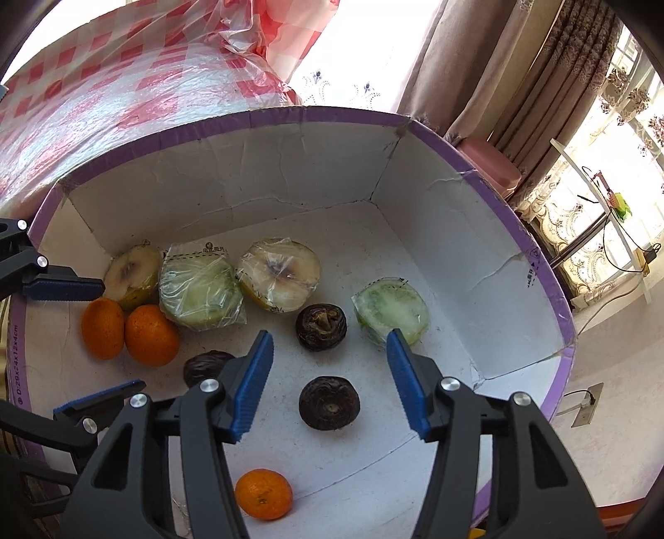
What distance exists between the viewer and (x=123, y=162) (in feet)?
0.383

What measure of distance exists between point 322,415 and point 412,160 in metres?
0.226

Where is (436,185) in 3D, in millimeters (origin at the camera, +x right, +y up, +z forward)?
(96, 80, 208)

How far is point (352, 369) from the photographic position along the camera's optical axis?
0.190 m

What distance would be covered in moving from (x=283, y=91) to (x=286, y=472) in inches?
11.77

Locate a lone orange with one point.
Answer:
[264,494]

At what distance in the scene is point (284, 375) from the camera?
6.96 inches

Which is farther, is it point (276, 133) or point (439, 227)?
point (439, 227)

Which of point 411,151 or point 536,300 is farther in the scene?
point 411,151

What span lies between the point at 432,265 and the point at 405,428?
0.154 m

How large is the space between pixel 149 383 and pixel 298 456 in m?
0.124

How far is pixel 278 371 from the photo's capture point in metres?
0.177

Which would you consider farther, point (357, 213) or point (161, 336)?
point (357, 213)

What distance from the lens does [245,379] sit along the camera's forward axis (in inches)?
3.19

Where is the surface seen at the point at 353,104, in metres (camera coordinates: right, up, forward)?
(0.092, 0.695, 0.887)

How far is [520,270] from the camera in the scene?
0.161 meters

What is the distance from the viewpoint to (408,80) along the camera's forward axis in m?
0.719

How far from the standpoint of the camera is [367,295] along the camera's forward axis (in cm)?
19.1
